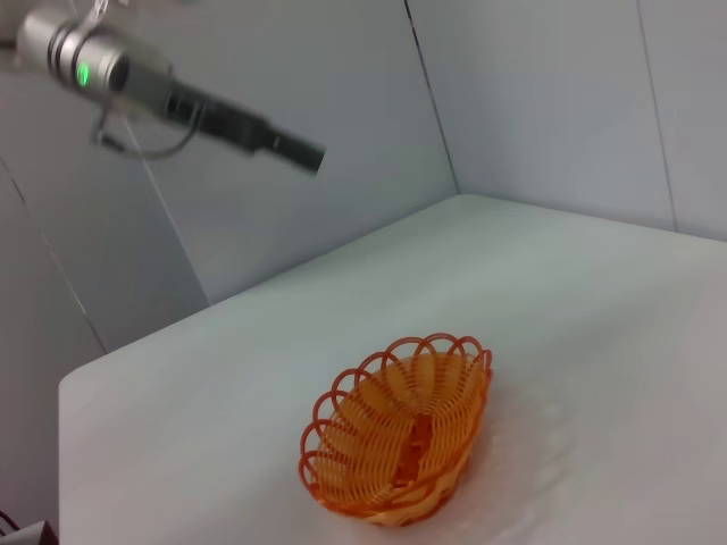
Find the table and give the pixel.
[284, 341]
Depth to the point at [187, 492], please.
21 inches.
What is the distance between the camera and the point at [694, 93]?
24 inches.
